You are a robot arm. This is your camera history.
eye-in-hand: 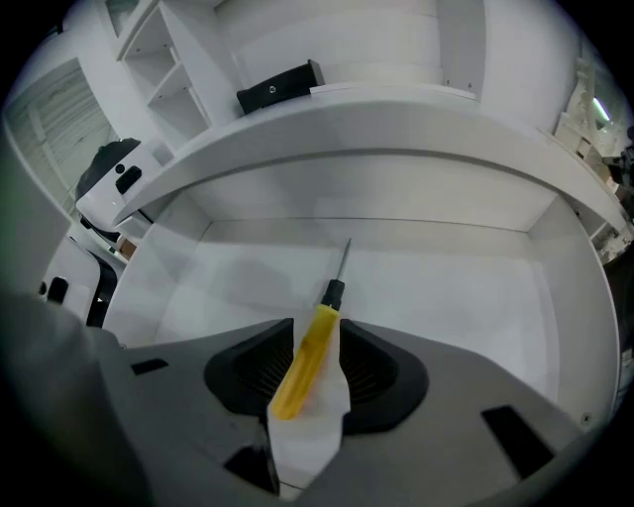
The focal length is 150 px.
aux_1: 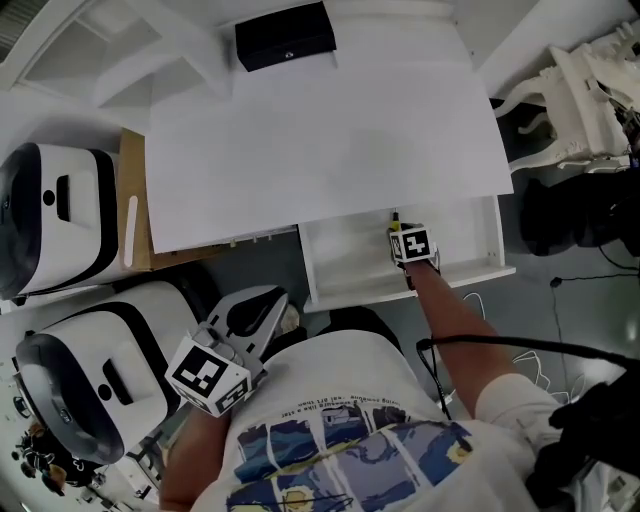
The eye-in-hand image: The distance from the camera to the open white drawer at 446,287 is 110mm.
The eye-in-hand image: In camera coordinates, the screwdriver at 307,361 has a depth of 107mm.
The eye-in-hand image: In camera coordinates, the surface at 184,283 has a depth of 168mm.
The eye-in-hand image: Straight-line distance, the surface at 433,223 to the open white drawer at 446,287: 74mm.
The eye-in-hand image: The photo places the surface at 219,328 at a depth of 129mm.
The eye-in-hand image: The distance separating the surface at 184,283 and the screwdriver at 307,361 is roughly 196mm.
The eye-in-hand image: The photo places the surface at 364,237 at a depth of 152mm.
